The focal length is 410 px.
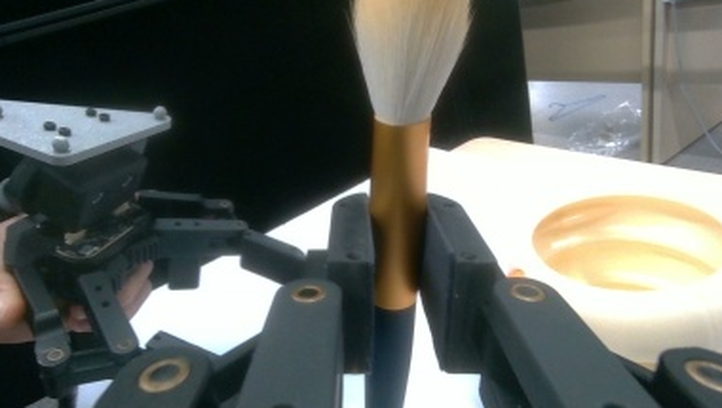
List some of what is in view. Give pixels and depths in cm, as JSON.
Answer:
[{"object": "makeup brush", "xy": [399, 162], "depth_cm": 8.6}]

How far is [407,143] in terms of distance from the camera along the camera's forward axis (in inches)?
3.36

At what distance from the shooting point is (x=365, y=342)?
76mm

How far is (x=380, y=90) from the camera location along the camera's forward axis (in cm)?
8.4

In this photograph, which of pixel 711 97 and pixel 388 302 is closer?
pixel 388 302

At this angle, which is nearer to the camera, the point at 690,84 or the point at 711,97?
the point at 690,84

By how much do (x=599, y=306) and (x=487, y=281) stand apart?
0.12m

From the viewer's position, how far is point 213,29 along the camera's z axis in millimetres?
1004

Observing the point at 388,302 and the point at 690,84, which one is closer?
the point at 388,302

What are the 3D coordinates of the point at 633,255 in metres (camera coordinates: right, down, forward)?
(0.151, 0.028, 0.229)

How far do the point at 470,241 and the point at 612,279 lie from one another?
8.20 inches

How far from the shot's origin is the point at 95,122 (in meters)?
0.18

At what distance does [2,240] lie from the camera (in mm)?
188

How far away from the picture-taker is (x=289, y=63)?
111.4 cm

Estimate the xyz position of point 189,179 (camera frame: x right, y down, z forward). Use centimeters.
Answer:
(-43.9, -6.3, 104.5)

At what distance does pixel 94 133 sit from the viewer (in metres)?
0.17

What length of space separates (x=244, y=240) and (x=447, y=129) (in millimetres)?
1251

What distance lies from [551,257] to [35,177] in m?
0.26
